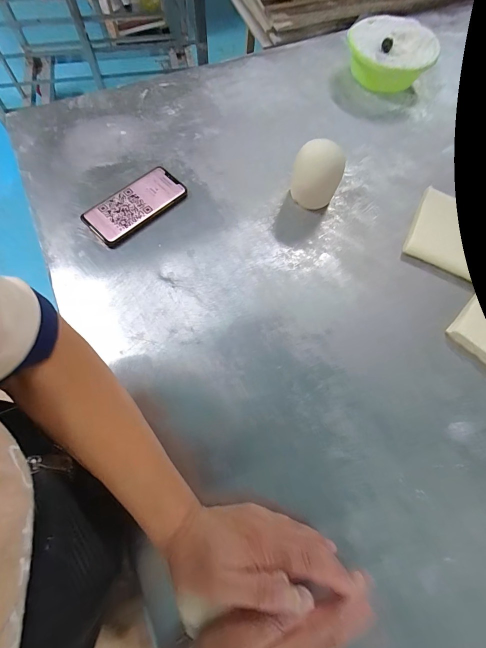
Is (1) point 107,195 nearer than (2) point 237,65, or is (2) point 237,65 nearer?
(1) point 107,195

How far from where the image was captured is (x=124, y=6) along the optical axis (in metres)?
1.58

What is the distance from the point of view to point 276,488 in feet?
1.15

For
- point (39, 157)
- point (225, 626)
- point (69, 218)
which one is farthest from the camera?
point (39, 157)

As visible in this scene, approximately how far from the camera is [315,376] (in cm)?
39.8

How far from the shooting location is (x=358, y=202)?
512 mm

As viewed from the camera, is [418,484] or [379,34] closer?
[418,484]

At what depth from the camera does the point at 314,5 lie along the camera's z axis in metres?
0.67

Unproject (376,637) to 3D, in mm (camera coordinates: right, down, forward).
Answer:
(127, 300, 291)

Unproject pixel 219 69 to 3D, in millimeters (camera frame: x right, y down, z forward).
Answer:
(-48, -521, 623)

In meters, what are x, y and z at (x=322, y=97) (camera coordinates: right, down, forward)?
(0.158, -0.448, 0.603)

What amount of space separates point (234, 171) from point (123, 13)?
70.61 inches

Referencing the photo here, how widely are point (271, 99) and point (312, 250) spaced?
35.2cm

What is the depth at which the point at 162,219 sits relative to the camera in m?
0.48

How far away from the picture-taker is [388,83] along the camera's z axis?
1.913 ft

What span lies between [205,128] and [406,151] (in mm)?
369

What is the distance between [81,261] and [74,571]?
1.220 feet

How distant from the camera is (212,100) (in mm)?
593

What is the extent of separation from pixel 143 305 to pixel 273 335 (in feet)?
0.61

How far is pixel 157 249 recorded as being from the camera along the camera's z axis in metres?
0.47

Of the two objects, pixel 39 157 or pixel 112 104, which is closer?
pixel 39 157

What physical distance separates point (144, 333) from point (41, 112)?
510 mm

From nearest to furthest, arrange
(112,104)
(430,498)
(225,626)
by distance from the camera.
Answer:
(225,626) < (430,498) < (112,104)
